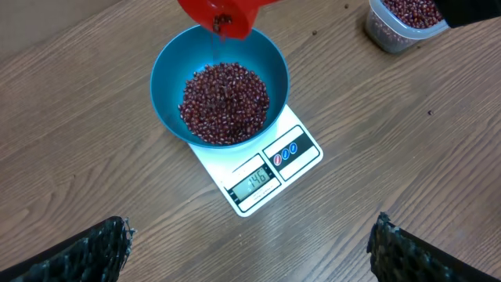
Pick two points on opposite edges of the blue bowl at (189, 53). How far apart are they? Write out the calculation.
Real size ≈ 16.6 cm
Edge pixels: (150, 83), (288, 91)
Size in the image = sqrt((288 - 150)^2 + (91 - 83)^2) = 138 px
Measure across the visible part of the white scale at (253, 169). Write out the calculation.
Real size ≈ 15.0 cm
Edge pixels: (216, 183), (300, 122)
Size in the image = sqrt((300 - 216)^2 + (183 - 122)^2) = 104 px
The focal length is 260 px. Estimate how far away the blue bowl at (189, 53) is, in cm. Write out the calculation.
Distance = focal length * real size / size in the image = 260 * 16.6 / 138 = 31.3 cm
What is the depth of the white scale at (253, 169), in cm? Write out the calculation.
Distance = focal length * real size / size in the image = 260 * 15.0 / 104 = 37.5 cm
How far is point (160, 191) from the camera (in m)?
0.369
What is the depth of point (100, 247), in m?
0.080
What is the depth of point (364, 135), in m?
0.394
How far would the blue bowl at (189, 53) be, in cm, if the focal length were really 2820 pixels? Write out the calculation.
Distance = focal length * real size / size in the image = 2820 * 16.6 / 138 = 339.2 cm
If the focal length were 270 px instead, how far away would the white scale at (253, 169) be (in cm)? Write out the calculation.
Distance = focal length * real size / size in the image = 270 * 15.0 / 104 = 38.9 cm
